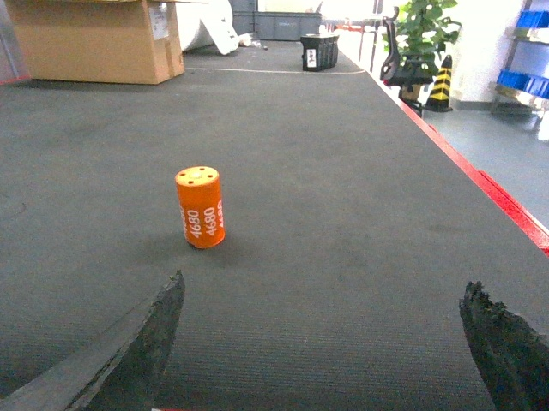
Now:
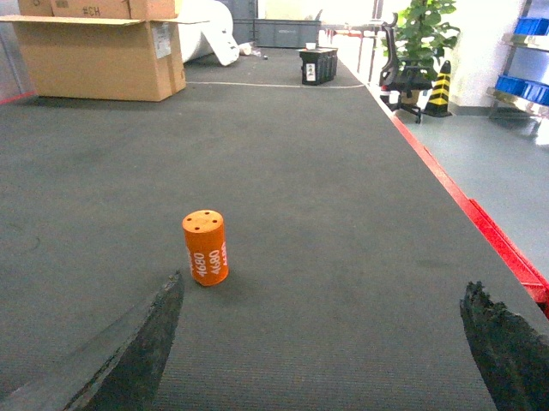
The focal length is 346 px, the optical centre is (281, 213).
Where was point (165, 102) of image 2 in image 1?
[163, 85]
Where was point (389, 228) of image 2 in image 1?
[395, 196]
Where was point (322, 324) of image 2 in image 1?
[326, 285]
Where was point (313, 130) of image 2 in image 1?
[314, 110]
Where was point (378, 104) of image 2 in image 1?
[381, 88]
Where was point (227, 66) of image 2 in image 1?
[227, 55]
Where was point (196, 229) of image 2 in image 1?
[189, 182]
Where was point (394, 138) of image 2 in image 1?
[397, 117]
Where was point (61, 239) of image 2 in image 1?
[48, 205]
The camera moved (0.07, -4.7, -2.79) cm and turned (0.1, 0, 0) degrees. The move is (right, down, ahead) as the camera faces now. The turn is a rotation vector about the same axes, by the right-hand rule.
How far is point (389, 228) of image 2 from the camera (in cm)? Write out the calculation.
Match in image 1: (395, 196)
Lens distortion: small
Without the rotation = (395, 196) rotated by (-0.1, 0, 0) degrees = (395, 197)
Parallax in y = 197 - 228 = -31 px
Pixels from centre = 197 - 213 = -16 px
Depth = (focal length · move down - pixels from centre · move ahead) / parallax = (346 · (-4.7) - (-16) · (-2.79)) / (-31) = (-1626.2 - 44.64) / (-31) = -1670.84 / (-31) = 53.9 cm
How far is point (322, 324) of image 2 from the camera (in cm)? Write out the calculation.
Match in image 1: (326, 285)
Lens distortion: small
Without the rotation = (326, 285) rotated by (-0.1, 0, 0) degrees = (326, 286)
Parallax in y = 286 - 324 = -38 px
Pixels from centre = 286 - 213 = 73 px
Depth = (focal length · move down - pixels from centre · move ahead) / parallax = (346 · (-4.7) - 73 · (-2.79)) / (-38) = (-1626.2 - (-203.67)) / (-38) = -1422.53 / (-38) = 37.4 cm
